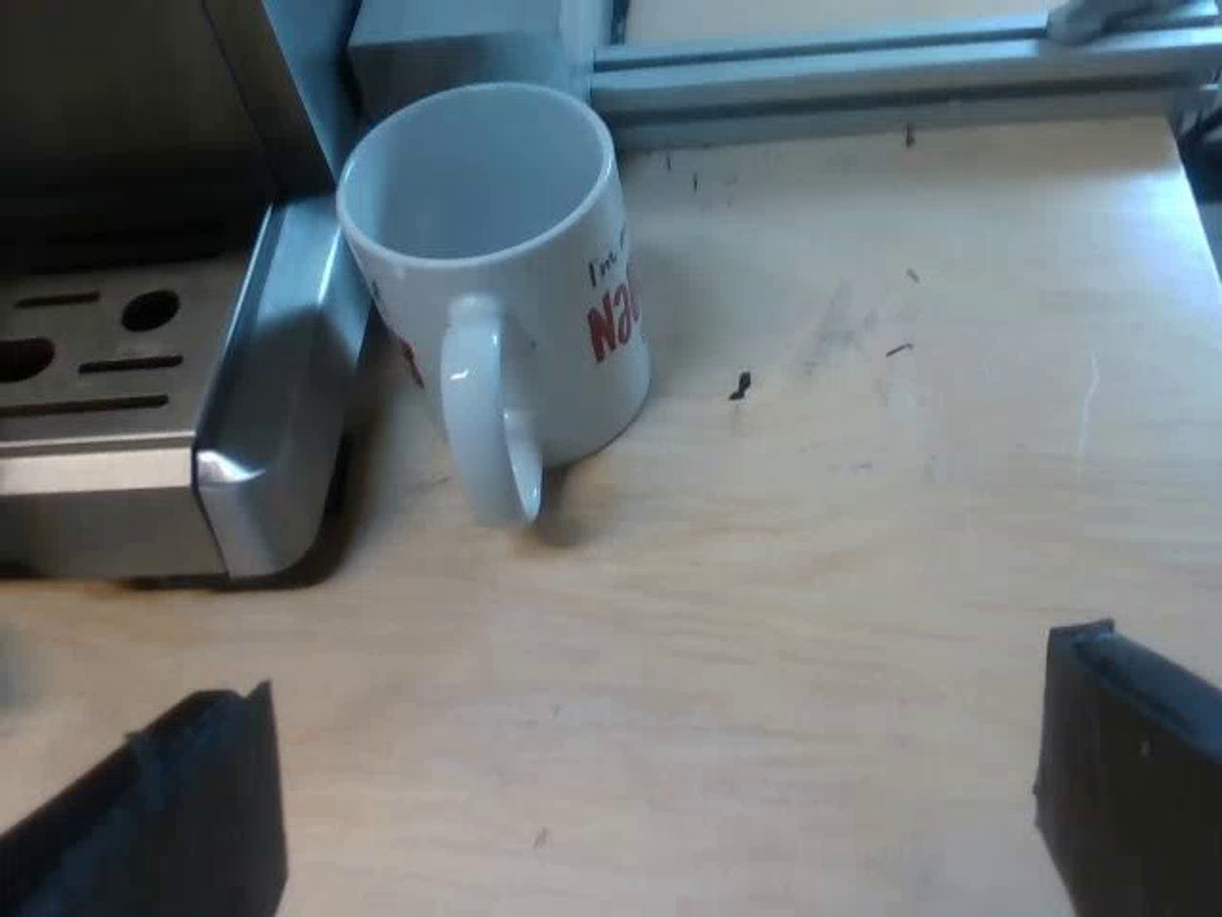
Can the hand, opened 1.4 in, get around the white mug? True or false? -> false
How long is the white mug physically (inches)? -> approximately 4.8 in
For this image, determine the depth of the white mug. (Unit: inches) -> approximately 12.4 in
